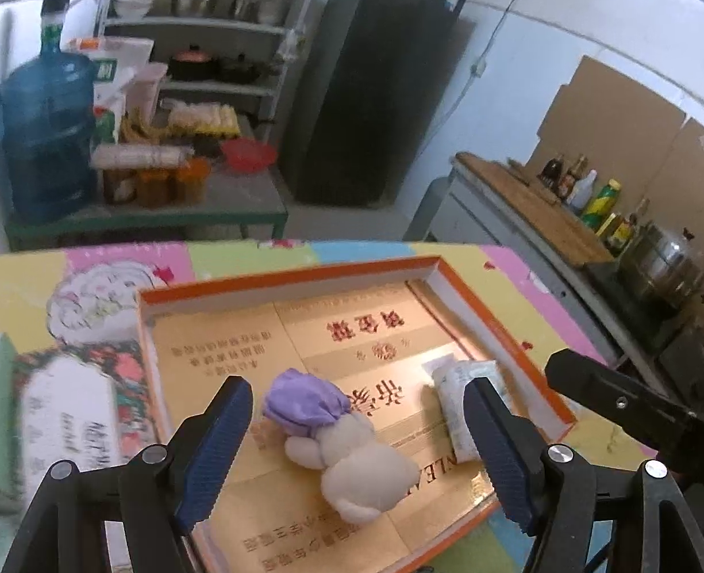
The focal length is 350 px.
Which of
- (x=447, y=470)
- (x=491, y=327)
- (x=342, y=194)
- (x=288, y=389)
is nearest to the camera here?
(x=288, y=389)

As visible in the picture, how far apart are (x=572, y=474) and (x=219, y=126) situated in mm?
1393

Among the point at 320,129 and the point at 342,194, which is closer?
the point at 320,129

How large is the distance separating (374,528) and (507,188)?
3.614ft

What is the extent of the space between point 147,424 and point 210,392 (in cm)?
7.2

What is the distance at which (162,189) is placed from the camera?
784mm

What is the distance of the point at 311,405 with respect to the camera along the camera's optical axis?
191 mm

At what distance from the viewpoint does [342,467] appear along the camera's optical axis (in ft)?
0.551

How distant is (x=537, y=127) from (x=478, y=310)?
150.8 cm

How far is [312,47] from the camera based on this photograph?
1729 millimetres

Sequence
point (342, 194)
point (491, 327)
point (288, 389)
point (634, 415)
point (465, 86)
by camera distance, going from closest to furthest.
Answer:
point (634, 415) → point (288, 389) → point (491, 327) → point (465, 86) → point (342, 194)

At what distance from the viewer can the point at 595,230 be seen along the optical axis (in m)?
1.156

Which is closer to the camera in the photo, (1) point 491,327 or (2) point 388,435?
(2) point 388,435

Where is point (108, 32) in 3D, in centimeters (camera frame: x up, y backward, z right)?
(127.2, -110.9, -123.8)

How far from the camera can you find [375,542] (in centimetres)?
17.7

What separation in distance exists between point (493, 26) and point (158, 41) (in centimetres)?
183.9

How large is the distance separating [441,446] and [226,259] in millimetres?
250

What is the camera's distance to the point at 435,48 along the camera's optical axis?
5.205ft

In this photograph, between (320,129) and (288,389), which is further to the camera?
(320,129)

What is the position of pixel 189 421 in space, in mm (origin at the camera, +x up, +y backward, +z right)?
(-38, -88, -46)

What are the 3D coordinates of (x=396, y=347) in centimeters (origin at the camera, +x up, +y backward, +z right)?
(-5.3, -30.0, 3.8)

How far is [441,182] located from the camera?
1561 mm

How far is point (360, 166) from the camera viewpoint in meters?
2.041
